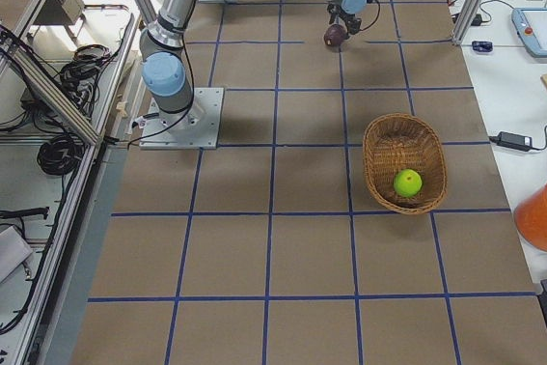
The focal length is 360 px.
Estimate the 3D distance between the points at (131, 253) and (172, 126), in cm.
41.2
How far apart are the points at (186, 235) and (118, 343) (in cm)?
30.6
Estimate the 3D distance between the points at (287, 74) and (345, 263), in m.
0.725
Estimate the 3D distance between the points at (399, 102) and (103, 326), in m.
1.117
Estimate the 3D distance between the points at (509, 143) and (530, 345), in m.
0.657
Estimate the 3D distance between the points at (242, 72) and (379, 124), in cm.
55.8
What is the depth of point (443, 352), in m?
0.878
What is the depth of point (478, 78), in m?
1.420
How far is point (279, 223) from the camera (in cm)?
105.1
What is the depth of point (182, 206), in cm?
107.7
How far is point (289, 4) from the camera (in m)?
1.542
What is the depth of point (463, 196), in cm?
108.4
